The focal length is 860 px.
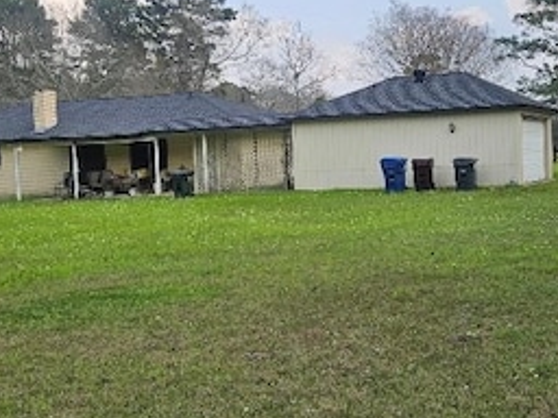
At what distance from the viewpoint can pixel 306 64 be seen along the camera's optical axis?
4796 centimetres

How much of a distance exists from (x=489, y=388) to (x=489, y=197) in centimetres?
1406

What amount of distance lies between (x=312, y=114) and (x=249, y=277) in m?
16.3

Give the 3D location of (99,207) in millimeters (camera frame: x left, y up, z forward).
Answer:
(4220, 36, 20335)

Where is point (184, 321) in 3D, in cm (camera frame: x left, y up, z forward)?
(72, -85, 660)

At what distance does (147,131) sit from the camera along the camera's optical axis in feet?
86.8

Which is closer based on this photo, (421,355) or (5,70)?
(421,355)

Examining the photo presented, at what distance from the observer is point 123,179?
89.3ft

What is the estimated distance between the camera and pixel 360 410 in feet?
13.8

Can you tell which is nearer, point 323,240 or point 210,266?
point 210,266

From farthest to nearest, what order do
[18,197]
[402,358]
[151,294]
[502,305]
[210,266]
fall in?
1. [18,197]
2. [210,266]
3. [151,294]
4. [502,305]
5. [402,358]

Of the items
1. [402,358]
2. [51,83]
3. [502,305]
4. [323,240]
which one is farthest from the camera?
[51,83]

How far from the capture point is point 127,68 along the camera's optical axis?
47.9 metres

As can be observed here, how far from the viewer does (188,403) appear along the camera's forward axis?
4492 millimetres

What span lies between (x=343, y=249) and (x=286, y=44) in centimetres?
3842

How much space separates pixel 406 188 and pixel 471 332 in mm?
16664

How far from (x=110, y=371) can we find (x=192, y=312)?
67.6 inches

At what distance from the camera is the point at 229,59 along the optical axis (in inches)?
1919

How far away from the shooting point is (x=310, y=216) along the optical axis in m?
15.2

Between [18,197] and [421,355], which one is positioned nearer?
[421,355]

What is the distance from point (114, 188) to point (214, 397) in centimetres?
2326

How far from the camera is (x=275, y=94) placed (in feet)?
162

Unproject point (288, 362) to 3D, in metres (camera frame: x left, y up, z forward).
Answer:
(-0.06, -0.93, 5.22)
